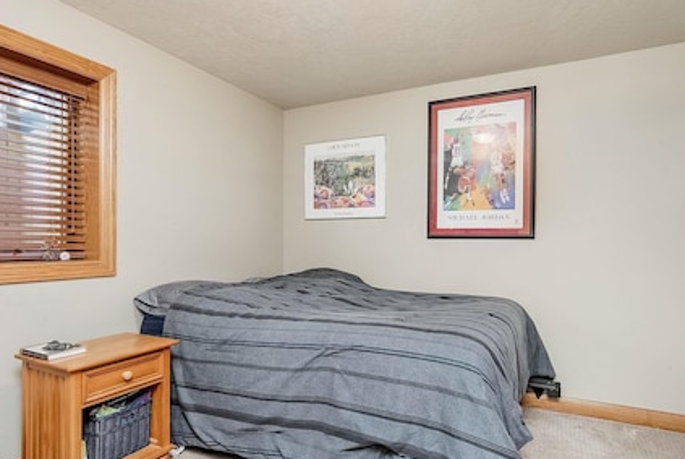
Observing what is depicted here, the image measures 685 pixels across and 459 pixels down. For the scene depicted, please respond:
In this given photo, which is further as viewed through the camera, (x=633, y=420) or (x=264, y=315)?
(x=633, y=420)

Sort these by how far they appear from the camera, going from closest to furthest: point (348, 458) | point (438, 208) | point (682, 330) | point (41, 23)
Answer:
1. point (348, 458)
2. point (41, 23)
3. point (682, 330)
4. point (438, 208)

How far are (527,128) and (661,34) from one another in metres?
0.84

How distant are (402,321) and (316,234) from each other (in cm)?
193

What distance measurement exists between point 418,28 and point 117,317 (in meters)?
2.32

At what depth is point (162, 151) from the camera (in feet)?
9.13

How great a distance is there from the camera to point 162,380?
2124mm

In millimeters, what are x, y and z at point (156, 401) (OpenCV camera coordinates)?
(-908, 840, 2118)

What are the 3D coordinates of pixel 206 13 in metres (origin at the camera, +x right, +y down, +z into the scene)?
(-0.71, -1.11, 2.36)

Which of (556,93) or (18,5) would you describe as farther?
(556,93)

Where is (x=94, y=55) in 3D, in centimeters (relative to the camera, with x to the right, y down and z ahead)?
(-132, -91, 241)

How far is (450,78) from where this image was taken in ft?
10.8

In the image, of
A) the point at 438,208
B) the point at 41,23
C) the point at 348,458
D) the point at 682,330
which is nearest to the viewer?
the point at 348,458

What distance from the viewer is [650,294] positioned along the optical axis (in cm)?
274

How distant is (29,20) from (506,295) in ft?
10.3

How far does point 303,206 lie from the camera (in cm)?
389

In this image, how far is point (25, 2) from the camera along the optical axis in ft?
6.90

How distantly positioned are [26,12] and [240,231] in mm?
1822

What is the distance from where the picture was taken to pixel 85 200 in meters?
2.42

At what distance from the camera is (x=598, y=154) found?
9.57 feet

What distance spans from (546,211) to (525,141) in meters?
0.49

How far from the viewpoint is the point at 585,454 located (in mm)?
2281

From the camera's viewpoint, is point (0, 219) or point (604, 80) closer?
point (0, 219)
